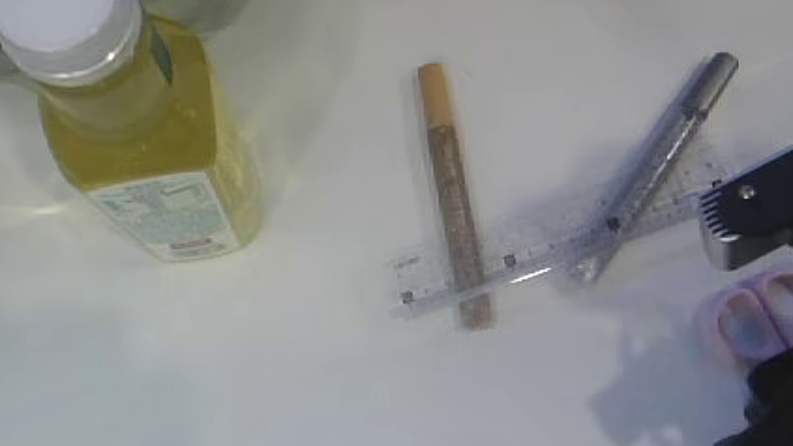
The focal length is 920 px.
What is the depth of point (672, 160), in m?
0.43
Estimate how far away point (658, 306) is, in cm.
42.6
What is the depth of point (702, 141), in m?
0.43
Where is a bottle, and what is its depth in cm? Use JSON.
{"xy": [141, 133], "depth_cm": 30.2}
